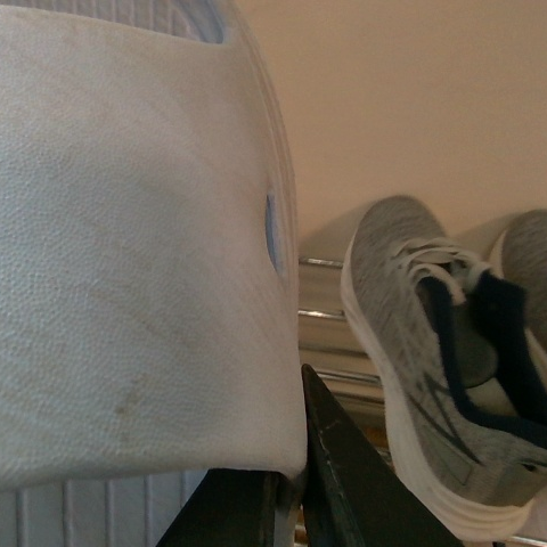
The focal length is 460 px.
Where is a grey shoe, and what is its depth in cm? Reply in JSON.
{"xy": [479, 435], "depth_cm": 22.5}
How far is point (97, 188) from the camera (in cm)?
6.0
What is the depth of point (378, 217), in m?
0.382
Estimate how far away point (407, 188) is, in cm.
38.8
